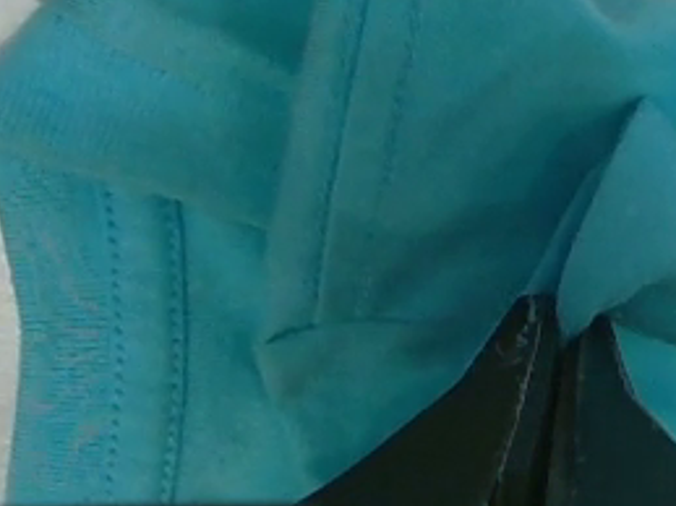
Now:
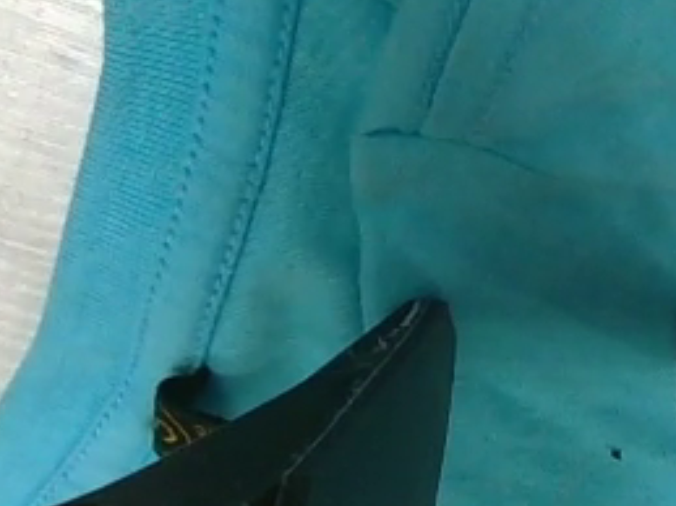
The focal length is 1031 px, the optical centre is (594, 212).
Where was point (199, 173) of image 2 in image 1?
[118, 407]
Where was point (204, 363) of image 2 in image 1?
out of view
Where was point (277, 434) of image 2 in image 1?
on the gripper
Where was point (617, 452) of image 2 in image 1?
out of view
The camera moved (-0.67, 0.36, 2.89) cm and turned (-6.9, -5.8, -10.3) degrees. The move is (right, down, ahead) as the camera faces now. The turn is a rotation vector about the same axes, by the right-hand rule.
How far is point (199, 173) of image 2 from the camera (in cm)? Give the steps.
Match in image 1: (118, 407)
Lens distortion: small
With the camera's turn undone = (118, 407) rotated by (6.9, 5.8, 10.3) degrees = (228, 202)
Parallax in x = 228 - 199 = 29 px
Pixels from centre = 228 - 594 = -366 px
Depth = (focal length × move right - pixels from centre × move ahead) / parallax = (1031 × (-0.67) - (-366) × 2.89) / 29 = (-690.77 - (-1057.74)) / 29 = 366.97 / 29 = 12.7 cm
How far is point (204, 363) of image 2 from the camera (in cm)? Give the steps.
Match in image 1: out of view, so can't triangulate
Estimated depth ≈ 15.3 cm
